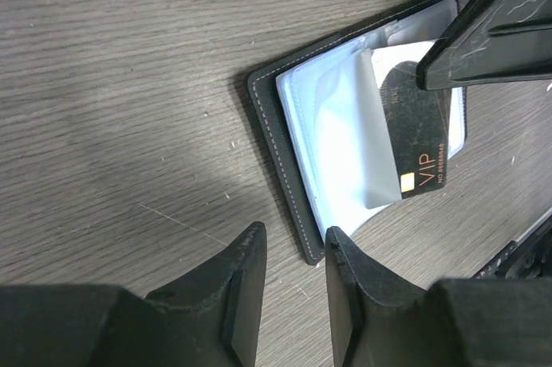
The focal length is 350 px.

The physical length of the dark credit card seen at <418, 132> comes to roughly 7.7 cm.
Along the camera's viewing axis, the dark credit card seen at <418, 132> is 18.7 cm out.
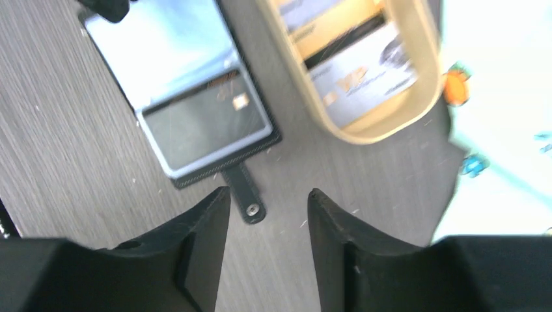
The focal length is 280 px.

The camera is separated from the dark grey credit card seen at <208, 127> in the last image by 22.6 cm.
